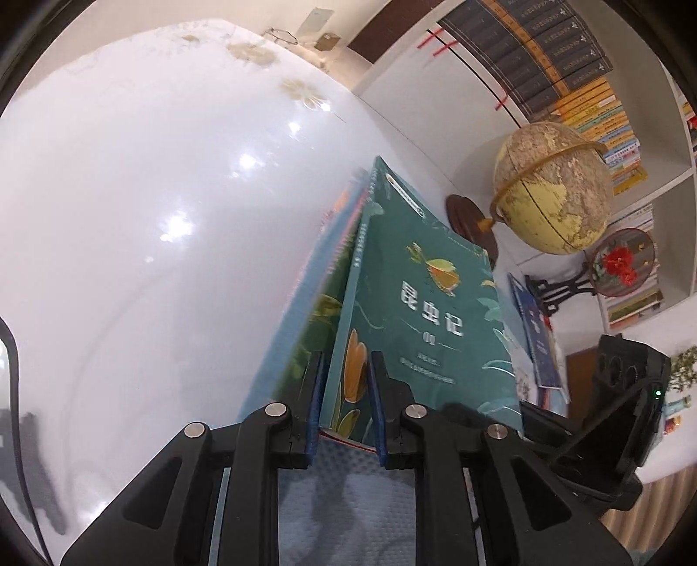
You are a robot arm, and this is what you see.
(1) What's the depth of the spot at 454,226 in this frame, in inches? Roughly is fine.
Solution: 14 inches
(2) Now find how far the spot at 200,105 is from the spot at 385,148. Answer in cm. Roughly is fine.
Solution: 25 centimetres
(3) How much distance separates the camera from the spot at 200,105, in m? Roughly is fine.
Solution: 0.18 metres
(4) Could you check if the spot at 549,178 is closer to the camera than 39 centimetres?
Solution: yes
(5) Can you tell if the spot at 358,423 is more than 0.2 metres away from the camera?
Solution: no
